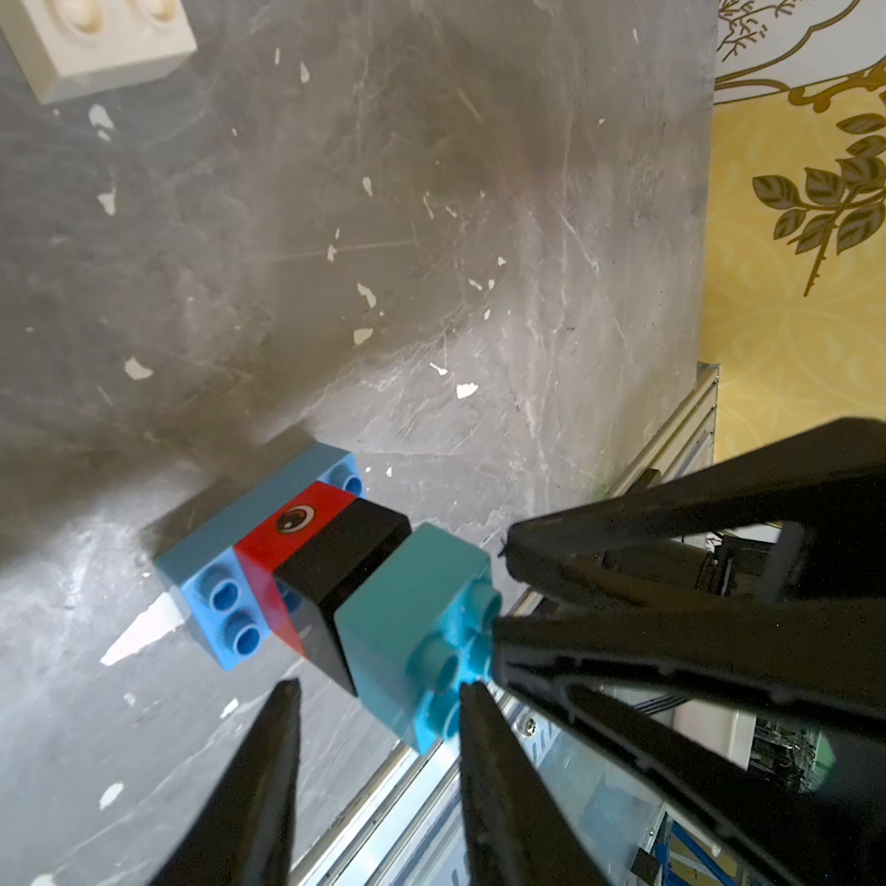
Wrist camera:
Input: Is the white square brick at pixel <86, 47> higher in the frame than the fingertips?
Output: Yes.
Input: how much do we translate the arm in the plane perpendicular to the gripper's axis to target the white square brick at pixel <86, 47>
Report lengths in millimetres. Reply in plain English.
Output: That's 56 millimetres to the left and 107 millimetres up.
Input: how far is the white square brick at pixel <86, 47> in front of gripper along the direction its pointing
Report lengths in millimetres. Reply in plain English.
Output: 55 millimetres from the fingertips.
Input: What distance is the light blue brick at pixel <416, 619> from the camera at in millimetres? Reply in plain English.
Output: 101 millimetres.
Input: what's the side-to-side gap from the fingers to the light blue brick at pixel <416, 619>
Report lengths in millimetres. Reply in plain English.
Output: That's 9 millimetres to the right.
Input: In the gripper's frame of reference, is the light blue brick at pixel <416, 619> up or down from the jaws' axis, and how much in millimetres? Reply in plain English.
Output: Jog 10 millimetres up.
